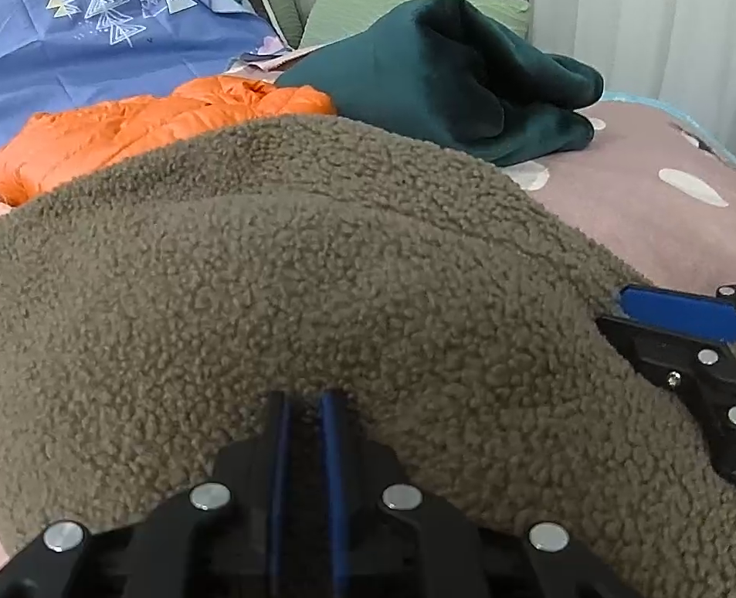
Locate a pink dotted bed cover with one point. x=652, y=184
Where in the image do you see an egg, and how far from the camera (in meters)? No egg visible
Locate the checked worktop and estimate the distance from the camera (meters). Not in view
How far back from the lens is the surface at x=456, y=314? 0.135 m
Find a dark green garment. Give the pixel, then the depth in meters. x=460, y=76, 0.333 m
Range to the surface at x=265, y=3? 1.048 m
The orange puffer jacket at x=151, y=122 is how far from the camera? 0.309 m
